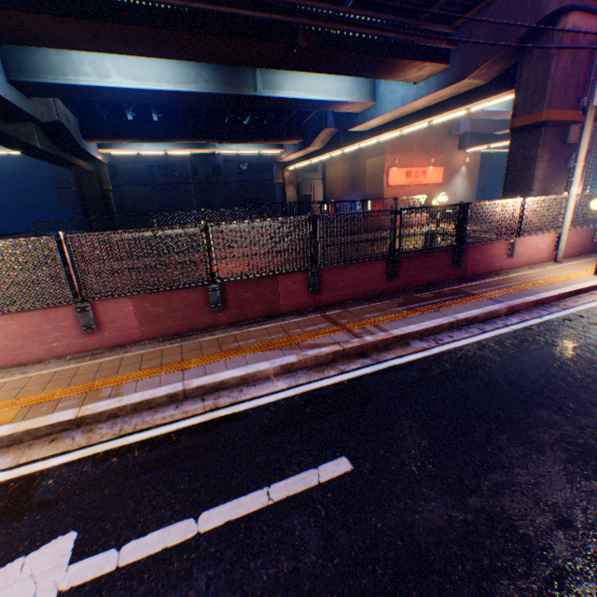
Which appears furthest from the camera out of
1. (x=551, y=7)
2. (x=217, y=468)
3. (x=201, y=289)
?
(x=551, y=7)

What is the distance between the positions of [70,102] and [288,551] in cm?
2718

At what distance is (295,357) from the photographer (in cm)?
522

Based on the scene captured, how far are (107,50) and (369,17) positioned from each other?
9.44 metres

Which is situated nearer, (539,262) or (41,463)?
(41,463)

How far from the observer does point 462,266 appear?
8.95m

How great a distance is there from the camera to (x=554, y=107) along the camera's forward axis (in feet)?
34.8

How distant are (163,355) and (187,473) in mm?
2719

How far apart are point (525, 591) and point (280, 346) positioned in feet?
13.7

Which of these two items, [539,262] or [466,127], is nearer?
[539,262]

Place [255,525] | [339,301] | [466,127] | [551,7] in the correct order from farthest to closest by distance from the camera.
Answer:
[466,127]
[551,7]
[339,301]
[255,525]

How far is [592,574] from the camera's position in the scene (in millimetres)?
2271

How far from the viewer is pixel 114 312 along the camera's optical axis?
19.0 feet

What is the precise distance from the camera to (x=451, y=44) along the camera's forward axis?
41.3ft

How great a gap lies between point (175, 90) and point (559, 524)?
18.5 m

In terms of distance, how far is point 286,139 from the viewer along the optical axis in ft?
89.7

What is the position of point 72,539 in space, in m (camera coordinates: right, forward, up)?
(-2.07, 2.73, -2.21)

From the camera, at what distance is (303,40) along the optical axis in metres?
10.8

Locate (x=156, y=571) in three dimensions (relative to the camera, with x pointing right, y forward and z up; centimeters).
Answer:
(-117, 245, -224)

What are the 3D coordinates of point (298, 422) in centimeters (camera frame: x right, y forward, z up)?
(-1, 400, -166)

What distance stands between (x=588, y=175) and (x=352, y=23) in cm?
1285

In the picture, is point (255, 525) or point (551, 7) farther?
point (551, 7)

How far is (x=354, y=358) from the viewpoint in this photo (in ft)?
17.9
